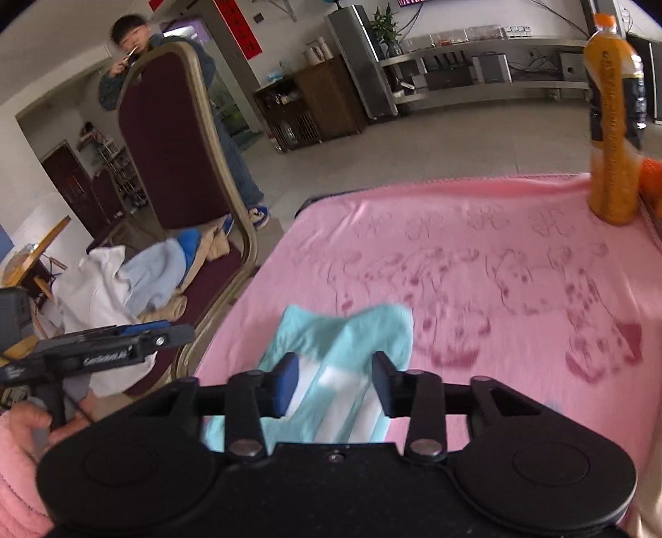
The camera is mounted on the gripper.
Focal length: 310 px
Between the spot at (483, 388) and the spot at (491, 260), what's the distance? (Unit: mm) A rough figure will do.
312
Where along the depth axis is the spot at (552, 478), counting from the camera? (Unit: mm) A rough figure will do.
40
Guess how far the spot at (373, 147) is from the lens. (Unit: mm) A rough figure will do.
1778
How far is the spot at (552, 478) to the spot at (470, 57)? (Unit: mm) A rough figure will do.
2282
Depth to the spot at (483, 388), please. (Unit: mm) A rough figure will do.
81
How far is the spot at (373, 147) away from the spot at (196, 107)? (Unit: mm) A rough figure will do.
1520
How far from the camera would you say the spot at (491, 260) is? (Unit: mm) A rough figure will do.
349
